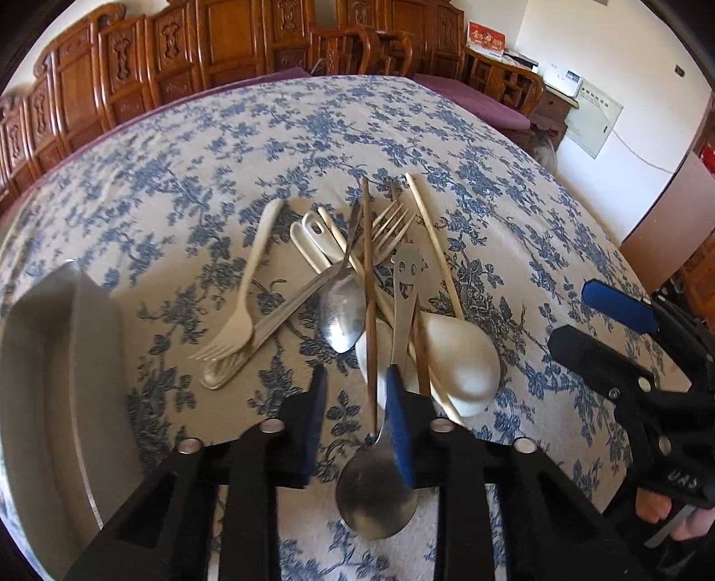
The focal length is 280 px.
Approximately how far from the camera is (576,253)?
0.238 m

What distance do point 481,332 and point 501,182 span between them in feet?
0.768

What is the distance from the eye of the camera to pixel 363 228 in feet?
0.660

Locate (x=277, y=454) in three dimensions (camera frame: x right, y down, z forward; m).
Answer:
(-0.023, 0.046, 0.067)

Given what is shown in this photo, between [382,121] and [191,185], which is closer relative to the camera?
[191,185]

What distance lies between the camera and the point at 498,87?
36.40 inches

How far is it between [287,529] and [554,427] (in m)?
0.177

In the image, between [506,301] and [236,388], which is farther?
[506,301]

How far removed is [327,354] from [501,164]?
0.344 meters

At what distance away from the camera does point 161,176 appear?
0.798 ft

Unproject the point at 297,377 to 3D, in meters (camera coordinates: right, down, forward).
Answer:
(-0.033, 0.048, 0.146)

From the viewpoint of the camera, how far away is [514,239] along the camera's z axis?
22.9 centimetres

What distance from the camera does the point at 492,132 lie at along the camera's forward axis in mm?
395

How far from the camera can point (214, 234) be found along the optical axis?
19.8 cm

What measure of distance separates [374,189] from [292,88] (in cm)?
37.3

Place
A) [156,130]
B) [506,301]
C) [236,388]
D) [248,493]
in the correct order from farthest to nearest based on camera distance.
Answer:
[156,130] → [506,301] → [236,388] → [248,493]

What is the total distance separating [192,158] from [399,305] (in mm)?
298

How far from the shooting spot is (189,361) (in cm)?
14.2

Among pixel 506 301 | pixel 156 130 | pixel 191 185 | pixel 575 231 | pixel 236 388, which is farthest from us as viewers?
pixel 156 130

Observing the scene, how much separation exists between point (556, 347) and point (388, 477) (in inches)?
3.76

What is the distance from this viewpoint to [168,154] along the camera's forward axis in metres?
0.271

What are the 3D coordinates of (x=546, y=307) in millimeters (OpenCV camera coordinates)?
(157, 12, 191)
